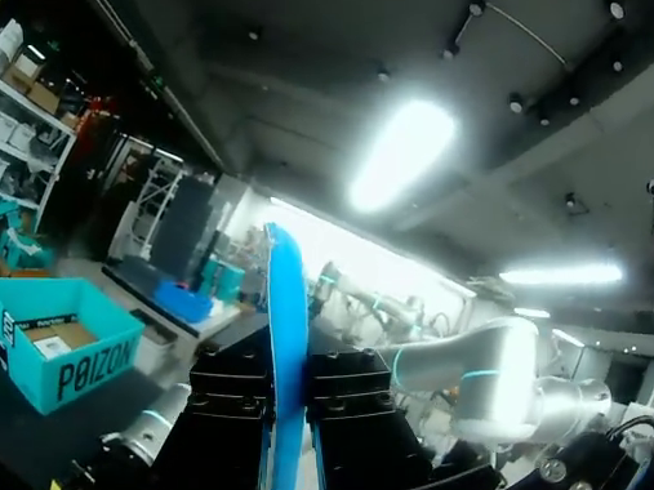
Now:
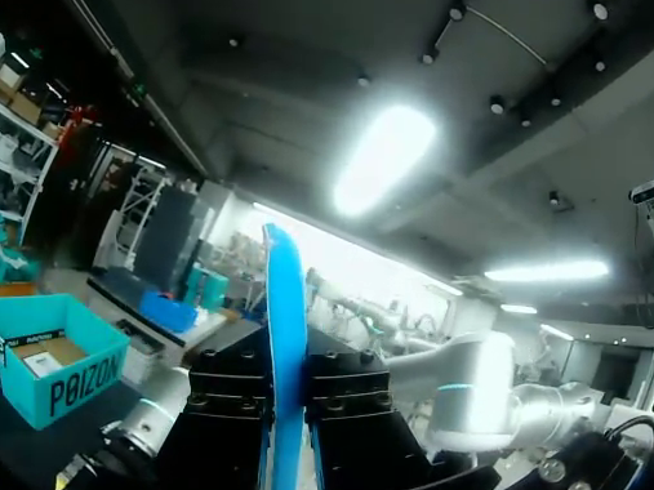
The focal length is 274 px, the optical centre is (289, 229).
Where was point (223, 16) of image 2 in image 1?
[242, 9]
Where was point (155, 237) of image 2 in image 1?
[171, 229]
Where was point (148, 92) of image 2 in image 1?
[167, 84]
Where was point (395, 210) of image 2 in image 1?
[412, 208]
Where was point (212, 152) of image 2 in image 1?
[230, 146]
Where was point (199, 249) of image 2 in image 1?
[216, 240]
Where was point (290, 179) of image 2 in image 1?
[308, 175]
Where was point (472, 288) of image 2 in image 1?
[486, 289]
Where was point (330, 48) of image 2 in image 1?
[350, 43]
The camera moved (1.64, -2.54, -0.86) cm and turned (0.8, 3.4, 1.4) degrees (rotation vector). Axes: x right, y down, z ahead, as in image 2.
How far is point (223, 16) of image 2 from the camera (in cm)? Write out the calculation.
Same point in image 1: (242, 9)
Lens distortion: too large to triangulate
Depth by eye ≈ 213.4 cm
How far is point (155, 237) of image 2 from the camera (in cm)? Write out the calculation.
Same point in image 1: (171, 229)
Lens distortion: too large to triangulate
Depth by eye ≈ 171.3 cm
